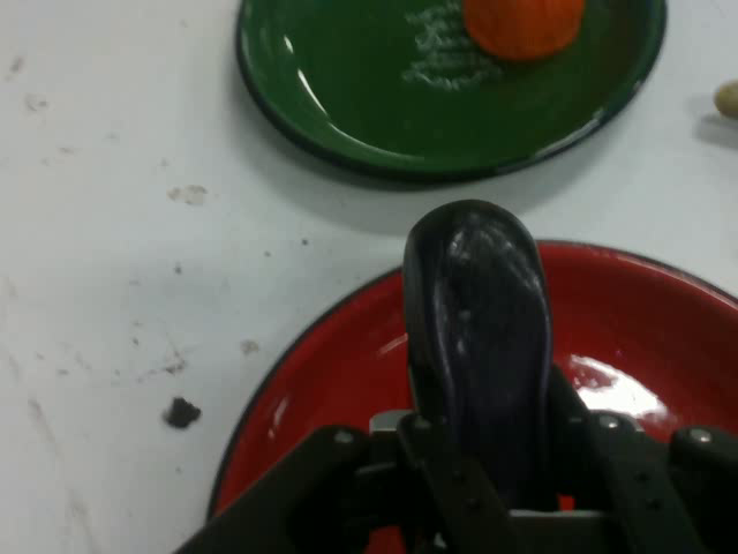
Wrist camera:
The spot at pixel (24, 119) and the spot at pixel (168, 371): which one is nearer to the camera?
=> spot at pixel (168, 371)
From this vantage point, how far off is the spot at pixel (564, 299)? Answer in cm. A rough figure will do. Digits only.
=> 30
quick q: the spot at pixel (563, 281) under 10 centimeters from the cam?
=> No.
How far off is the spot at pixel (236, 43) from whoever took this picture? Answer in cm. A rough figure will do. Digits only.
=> 38
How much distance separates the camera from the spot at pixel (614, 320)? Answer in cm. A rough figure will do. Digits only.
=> 30
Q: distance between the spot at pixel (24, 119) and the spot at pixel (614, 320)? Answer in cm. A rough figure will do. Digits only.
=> 33
